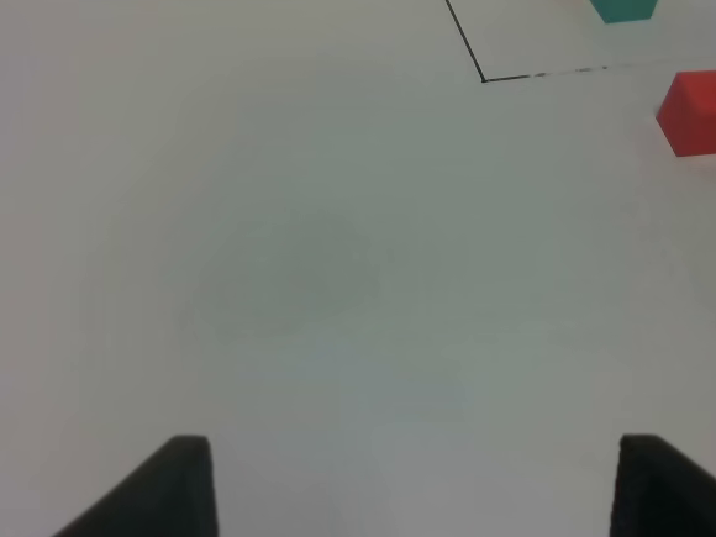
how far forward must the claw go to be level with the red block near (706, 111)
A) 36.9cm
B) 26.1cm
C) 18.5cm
A)
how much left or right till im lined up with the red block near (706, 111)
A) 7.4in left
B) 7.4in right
B)
